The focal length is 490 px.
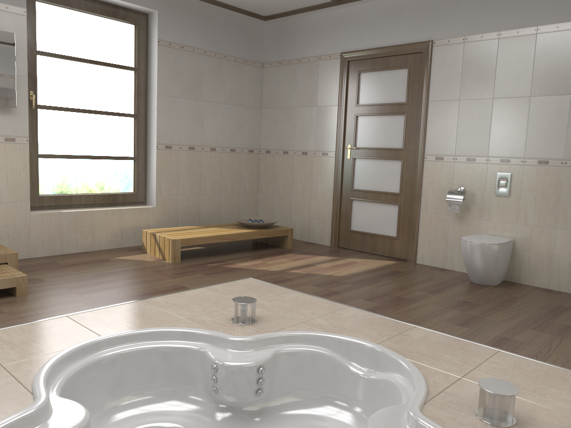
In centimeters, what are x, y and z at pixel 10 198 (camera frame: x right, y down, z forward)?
(-235, -14, 423)

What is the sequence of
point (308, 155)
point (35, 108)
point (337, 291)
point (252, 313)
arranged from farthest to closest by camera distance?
point (308, 155) > point (35, 108) > point (337, 291) > point (252, 313)

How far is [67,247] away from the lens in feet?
15.2

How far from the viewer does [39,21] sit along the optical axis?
4413 mm

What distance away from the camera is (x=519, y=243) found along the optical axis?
4.21 m

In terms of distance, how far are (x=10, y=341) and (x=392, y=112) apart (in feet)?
12.7

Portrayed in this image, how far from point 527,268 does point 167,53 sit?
404 centimetres

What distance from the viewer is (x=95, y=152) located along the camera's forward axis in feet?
16.2

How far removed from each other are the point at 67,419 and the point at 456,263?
365 centimetres

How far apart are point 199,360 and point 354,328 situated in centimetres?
92

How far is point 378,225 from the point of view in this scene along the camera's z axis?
5.20 m

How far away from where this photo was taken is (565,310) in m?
3.49

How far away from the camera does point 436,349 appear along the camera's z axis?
267 cm

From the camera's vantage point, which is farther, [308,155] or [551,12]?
[308,155]

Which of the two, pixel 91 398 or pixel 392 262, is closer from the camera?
pixel 91 398

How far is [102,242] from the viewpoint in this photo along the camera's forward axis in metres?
4.88

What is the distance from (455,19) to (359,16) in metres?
1.08

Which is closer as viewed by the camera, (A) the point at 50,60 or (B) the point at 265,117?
(A) the point at 50,60

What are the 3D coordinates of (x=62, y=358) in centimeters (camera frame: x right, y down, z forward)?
(-105, 68, 233)

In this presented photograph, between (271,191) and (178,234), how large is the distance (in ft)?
5.89

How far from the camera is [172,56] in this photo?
17.1 feet

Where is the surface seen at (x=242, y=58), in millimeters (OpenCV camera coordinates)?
(-517, -1859, 5920)

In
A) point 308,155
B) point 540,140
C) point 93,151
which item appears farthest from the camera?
point 308,155
